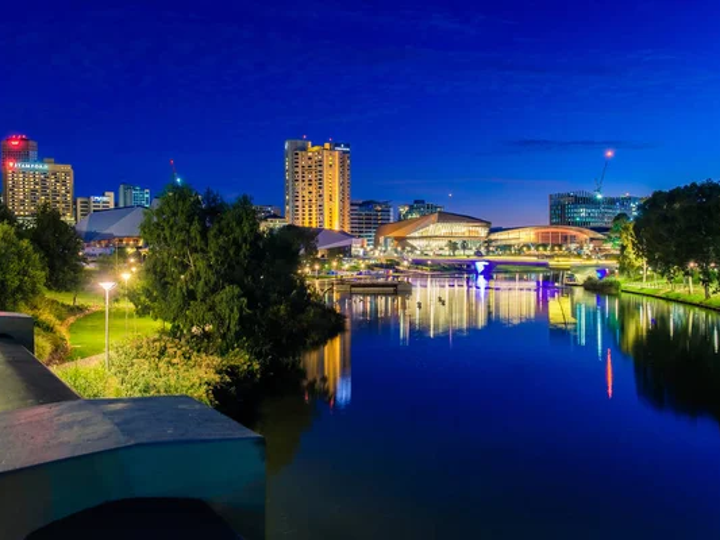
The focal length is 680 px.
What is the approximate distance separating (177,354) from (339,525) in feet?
38.7

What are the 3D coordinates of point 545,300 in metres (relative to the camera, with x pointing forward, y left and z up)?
(63.62, -17.18, -2.83)

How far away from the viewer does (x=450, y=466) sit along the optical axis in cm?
1714

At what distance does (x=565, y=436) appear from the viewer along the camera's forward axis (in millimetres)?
19879

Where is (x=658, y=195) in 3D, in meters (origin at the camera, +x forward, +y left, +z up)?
(67.88, -29.47, 7.40)

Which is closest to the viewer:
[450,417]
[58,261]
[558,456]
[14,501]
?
[14,501]

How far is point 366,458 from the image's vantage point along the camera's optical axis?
1763cm

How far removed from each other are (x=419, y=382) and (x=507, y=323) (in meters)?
20.3

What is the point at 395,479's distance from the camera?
1597 cm

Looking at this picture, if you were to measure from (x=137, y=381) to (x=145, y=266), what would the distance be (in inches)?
383

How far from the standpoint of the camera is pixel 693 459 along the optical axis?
18.0m

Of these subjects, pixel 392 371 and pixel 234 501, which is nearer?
pixel 234 501

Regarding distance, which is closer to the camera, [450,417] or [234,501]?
[234,501]

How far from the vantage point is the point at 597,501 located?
49.4ft

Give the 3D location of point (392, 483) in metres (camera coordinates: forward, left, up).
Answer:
(15.71, -0.74, -4.93)

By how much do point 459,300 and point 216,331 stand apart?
39.6 meters

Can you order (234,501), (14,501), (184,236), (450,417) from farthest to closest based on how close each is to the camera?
(184,236), (450,417), (234,501), (14,501)

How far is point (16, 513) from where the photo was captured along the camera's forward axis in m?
1.74

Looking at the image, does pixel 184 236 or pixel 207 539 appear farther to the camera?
pixel 184 236

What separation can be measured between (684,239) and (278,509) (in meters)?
47.1

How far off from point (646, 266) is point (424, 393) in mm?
58418

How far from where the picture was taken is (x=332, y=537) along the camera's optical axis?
507 inches

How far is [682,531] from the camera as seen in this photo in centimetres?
1369
